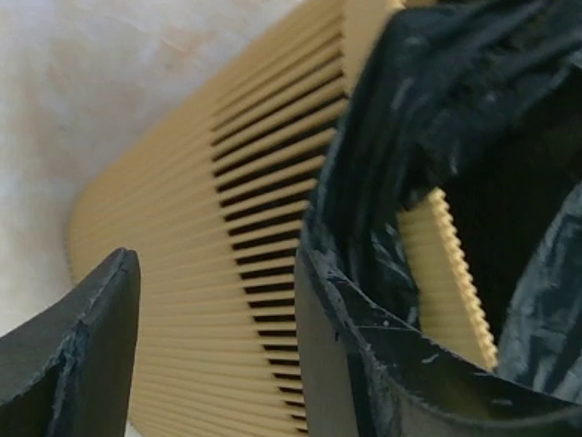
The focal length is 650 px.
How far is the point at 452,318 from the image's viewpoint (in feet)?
0.53

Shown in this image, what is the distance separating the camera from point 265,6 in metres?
0.55

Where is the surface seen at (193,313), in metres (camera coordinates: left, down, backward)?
(0.043, 0.041, -0.278)

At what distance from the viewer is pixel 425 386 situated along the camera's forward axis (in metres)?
0.08

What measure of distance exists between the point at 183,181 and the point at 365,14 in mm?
115

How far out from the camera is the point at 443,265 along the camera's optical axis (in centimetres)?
16.4

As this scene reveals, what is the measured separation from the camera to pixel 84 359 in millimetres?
86

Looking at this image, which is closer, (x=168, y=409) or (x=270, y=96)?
(x=270, y=96)

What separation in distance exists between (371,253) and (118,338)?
7.6 cm

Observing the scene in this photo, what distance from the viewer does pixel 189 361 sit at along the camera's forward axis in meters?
0.29

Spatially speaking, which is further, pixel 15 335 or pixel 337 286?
pixel 337 286

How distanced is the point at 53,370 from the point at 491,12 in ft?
0.49

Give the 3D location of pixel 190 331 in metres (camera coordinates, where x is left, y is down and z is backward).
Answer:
(0.045, 0.049, -0.284)

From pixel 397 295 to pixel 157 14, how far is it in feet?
1.23

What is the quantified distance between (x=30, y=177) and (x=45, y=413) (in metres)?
0.36

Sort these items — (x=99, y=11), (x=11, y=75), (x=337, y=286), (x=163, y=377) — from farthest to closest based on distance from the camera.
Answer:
(x=99, y=11), (x=11, y=75), (x=163, y=377), (x=337, y=286)

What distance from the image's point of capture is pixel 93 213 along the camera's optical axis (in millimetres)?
361

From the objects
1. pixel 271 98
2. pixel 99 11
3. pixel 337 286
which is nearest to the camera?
pixel 337 286

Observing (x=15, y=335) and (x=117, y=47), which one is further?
(x=117, y=47)

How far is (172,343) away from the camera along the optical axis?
0.988 feet

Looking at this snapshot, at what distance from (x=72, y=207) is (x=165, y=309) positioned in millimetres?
146

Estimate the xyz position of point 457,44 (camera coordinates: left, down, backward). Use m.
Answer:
(-0.043, -0.046, -0.172)

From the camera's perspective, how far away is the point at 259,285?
0.24m
